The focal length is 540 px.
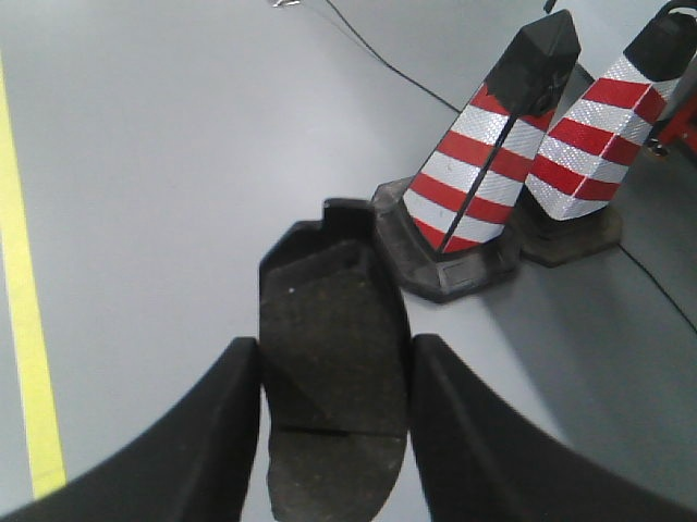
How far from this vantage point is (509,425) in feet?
0.279

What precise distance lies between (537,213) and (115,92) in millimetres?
1254

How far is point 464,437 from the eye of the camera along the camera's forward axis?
0.082 m

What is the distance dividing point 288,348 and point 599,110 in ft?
4.416

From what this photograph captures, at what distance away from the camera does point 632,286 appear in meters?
1.481

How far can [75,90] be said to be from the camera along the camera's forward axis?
61.44 inches

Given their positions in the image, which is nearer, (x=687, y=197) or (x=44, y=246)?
(x=44, y=246)

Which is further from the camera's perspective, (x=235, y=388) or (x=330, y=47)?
(x=330, y=47)

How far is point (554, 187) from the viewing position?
1.413 meters

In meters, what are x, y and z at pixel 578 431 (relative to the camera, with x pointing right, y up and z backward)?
(0.546, -0.433, -1.215)

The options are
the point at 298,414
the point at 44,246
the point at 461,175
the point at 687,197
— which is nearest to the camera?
the point at 298,414

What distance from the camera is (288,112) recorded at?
5.425 feet

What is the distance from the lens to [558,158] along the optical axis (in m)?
1.389

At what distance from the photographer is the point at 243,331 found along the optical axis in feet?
3.969

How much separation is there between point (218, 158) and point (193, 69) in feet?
1.264

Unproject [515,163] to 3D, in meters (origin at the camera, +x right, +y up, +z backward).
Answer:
(0.379, 0.158, -1.132)

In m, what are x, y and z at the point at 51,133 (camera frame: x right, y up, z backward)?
(-0.763, 0.285, -1.456)

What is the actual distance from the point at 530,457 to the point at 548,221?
148.9 centimetres

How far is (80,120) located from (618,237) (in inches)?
61.08

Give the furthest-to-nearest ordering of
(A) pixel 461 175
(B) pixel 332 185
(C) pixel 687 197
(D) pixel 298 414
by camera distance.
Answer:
(C) pixel 687 197, (B) pixel 332 185, (A) pixel 461 175, (D) pixel 298 414

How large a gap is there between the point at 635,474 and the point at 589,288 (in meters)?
0.475

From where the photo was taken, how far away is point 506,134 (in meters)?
1.047

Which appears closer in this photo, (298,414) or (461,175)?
(298,414)
